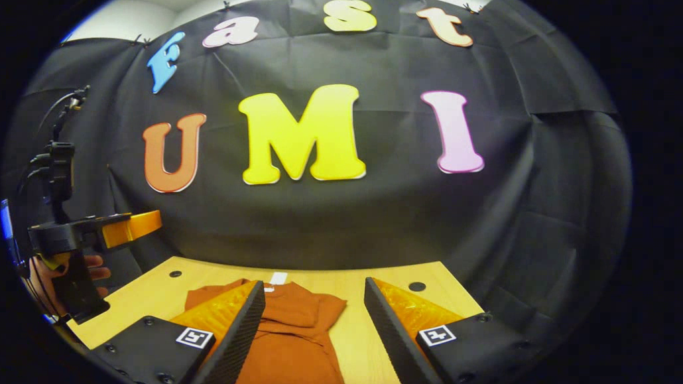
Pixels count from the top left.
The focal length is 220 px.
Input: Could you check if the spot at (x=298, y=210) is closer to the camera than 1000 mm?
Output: yes
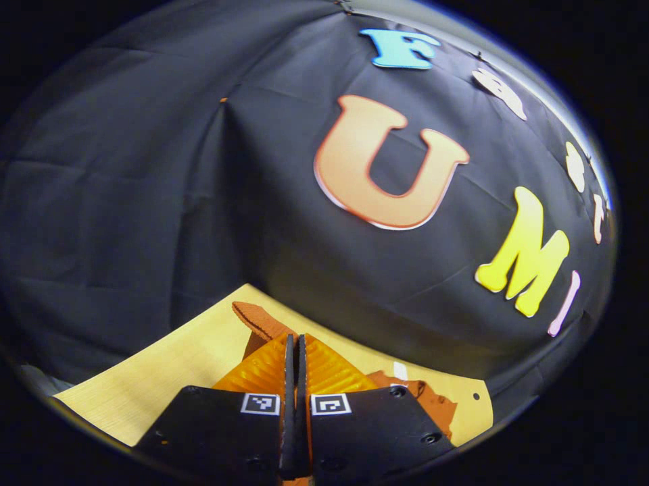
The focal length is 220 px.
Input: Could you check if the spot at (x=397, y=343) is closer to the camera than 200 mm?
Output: no
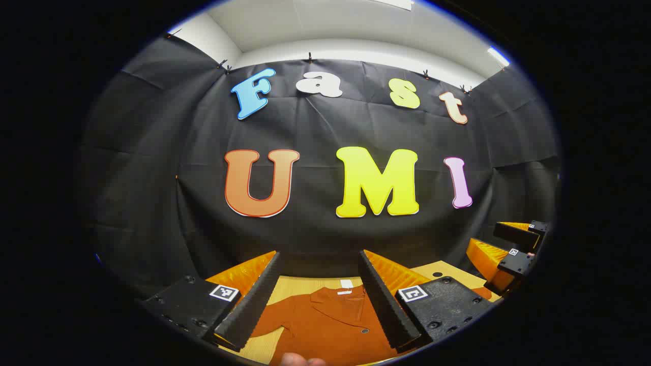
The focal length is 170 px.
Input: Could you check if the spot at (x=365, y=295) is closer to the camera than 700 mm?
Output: yes
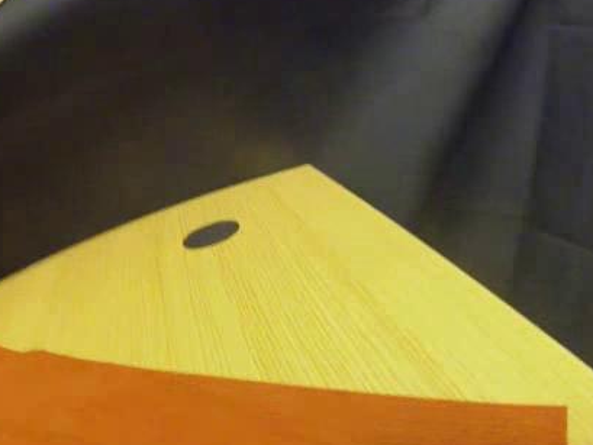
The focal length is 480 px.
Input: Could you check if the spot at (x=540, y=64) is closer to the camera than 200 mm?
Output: no
